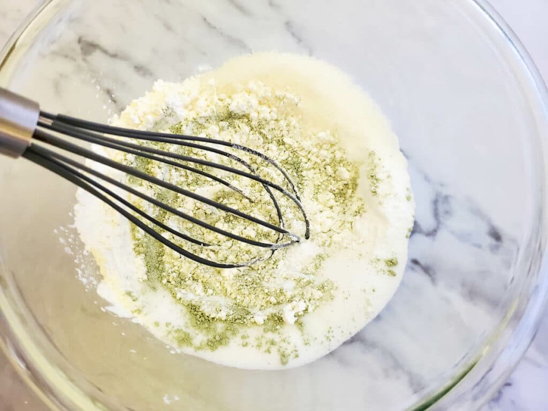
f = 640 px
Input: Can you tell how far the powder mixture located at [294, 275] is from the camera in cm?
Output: The powder mixture located at [294, 275] sits about 27.1 cm away.
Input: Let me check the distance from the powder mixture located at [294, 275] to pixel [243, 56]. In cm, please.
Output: 9.8 cm or so.
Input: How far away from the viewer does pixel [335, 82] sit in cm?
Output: 27.6 cm from the camera.
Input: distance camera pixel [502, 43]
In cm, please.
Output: Around 25.5 cm.
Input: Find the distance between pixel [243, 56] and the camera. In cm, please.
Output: Close to 27.8 cm.
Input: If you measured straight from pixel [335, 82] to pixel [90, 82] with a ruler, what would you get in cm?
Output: My estimate is 10.4 cm.
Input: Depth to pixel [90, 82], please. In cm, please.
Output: The camera is 26.4 cm from pixel [90, 82].
